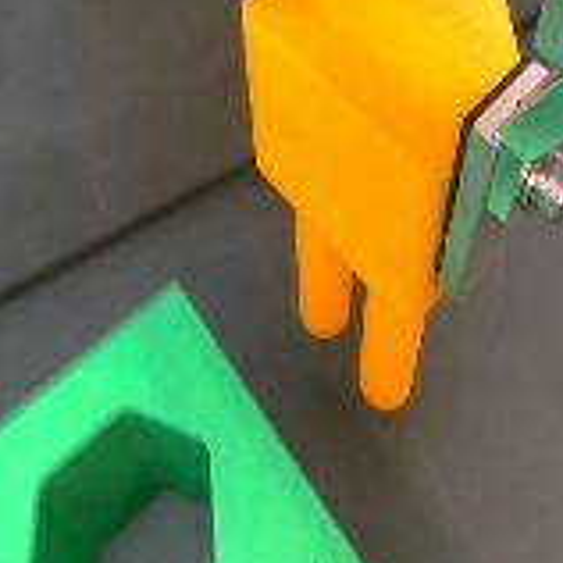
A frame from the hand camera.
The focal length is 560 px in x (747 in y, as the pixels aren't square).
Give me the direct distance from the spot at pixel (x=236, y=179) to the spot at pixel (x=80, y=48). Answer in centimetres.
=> 8.2cm
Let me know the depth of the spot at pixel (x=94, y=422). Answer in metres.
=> 0.169m
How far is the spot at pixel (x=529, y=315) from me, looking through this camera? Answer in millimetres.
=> 232mm
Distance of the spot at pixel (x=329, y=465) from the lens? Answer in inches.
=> 8.3in
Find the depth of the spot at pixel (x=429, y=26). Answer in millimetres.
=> 132mm
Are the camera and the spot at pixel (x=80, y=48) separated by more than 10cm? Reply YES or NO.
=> YES
